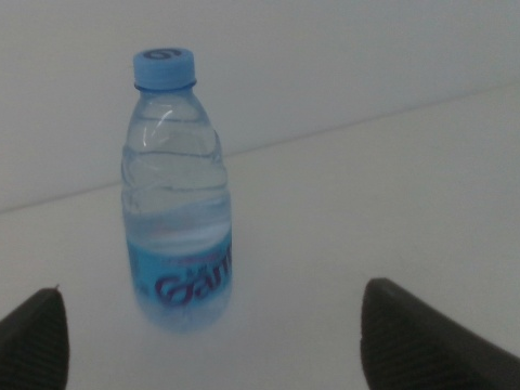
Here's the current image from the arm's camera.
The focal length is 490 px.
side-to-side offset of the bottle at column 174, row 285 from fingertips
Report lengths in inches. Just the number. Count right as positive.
-0.7
